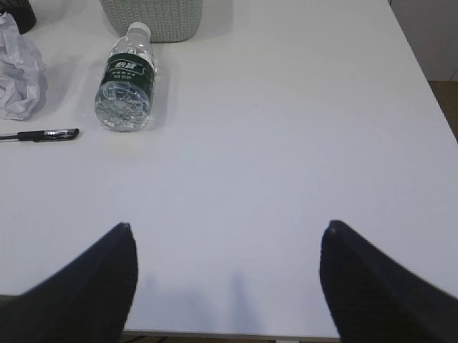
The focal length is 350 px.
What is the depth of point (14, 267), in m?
0.329
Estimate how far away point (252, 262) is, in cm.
33.4
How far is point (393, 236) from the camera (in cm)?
35.4
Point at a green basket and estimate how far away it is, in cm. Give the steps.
Pixel: (154, 18)
Edge pixels: (109, 21), (200, 21)
Size in the image = 200 - 109 = 91 px
Physical size: about 13.4 cm
Distance = focal length * physical size / size in the image = 350 * 13.4 / 91 = 51.5 cm
